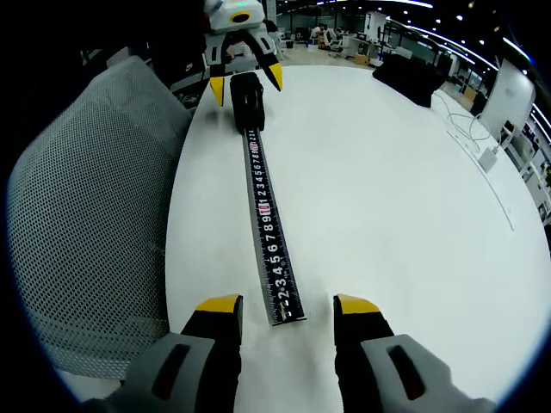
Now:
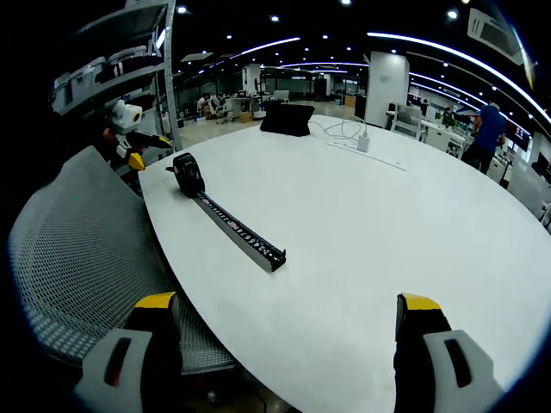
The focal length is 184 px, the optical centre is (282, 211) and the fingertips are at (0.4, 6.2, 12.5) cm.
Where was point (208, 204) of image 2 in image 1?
[255, 152]
